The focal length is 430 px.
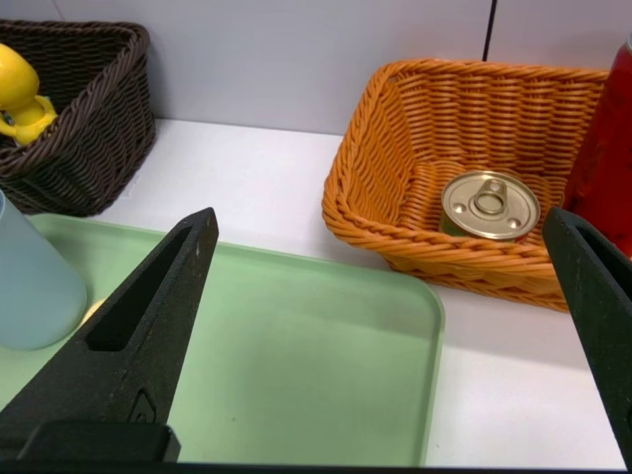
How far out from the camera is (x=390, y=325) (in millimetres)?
287

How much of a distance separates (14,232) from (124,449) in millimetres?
253

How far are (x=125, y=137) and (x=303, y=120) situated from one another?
169mm

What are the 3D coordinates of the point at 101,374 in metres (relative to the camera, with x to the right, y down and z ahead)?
(-0.036, 0.023, 0.074)

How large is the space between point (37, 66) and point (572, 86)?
515 mm

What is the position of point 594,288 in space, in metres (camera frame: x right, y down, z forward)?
(0.063, 0.011, 0.092)

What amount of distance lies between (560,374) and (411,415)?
0.10 meters

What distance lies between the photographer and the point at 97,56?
43.7 cm

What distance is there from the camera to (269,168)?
0.42 m

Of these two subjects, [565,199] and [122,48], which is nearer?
[565,199]

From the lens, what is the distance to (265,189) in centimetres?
39.9

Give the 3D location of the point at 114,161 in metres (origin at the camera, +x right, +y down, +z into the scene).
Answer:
(-0.182, -0.068, 0.401)

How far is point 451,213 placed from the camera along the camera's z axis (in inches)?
11.15

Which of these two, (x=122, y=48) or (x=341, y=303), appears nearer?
(x=341, y=303)

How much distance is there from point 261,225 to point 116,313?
28.0cm

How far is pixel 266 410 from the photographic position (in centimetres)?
26.2

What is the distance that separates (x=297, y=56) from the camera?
0.39m

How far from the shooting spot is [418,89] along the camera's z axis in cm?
34.9

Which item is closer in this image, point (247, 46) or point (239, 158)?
point (247, 46)

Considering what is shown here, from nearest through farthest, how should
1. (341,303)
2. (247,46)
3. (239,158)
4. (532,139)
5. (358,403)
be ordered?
1. (358,403)
2. (341,303)
3. (532,139)
4. (247,46)
5. (239,158)

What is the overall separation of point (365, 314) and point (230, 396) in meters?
0.10

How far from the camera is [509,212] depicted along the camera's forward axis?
28.2 centimetres

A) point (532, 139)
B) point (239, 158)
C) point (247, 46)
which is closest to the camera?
point (532, 139)
